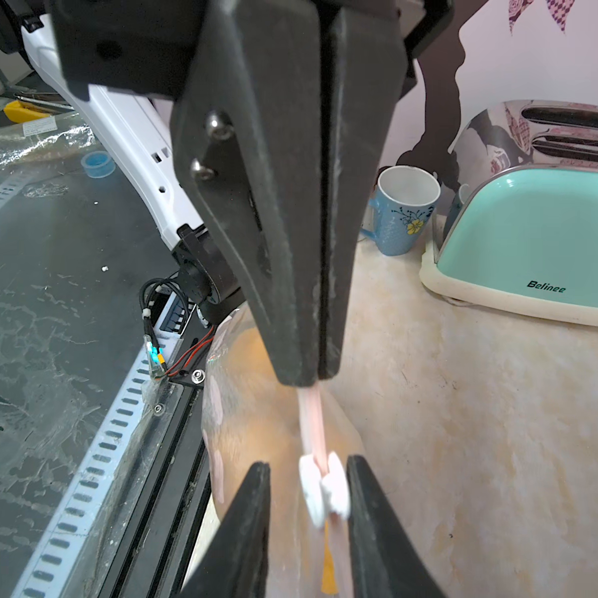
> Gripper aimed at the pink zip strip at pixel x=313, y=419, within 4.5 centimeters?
yes
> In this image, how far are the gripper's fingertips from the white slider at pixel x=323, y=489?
12 millimeters
